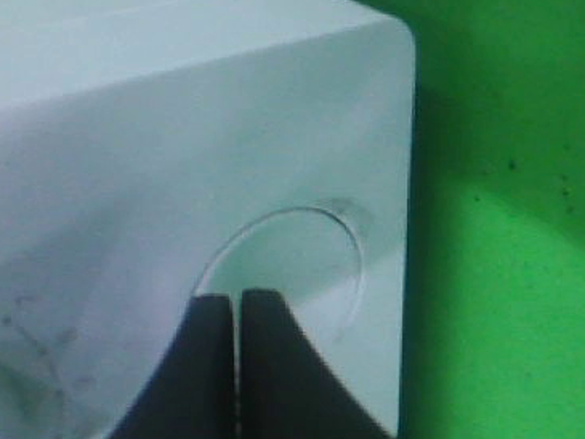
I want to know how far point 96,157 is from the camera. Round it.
Close to 11 centimetres.

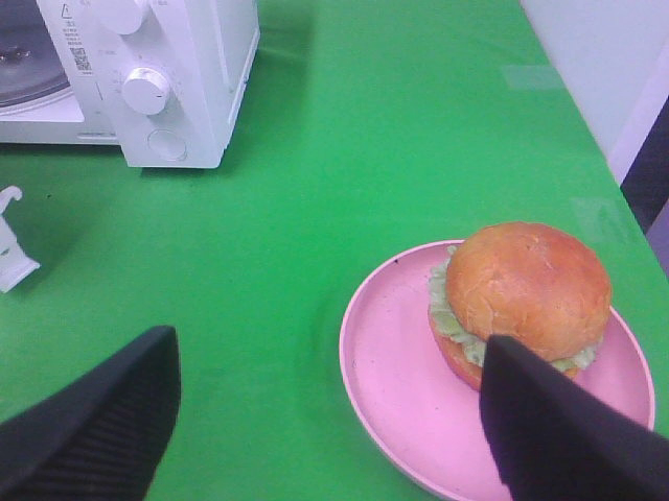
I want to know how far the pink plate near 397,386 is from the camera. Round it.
Close to 36 centimetres.

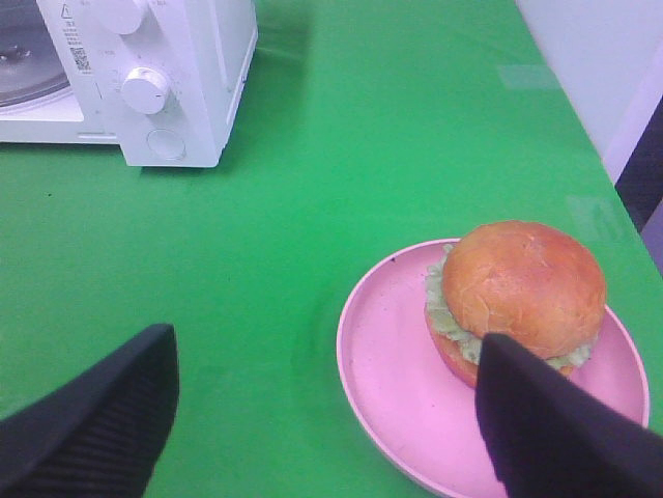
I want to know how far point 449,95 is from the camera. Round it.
Close to 62 centimetres.

